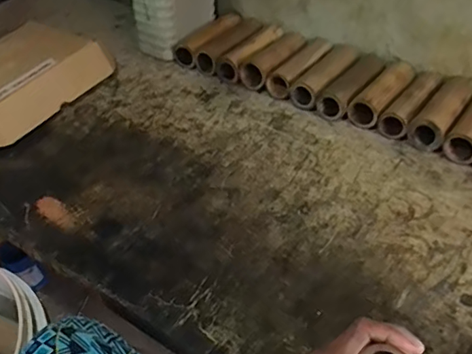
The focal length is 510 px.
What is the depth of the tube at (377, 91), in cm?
91.2
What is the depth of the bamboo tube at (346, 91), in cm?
93.1
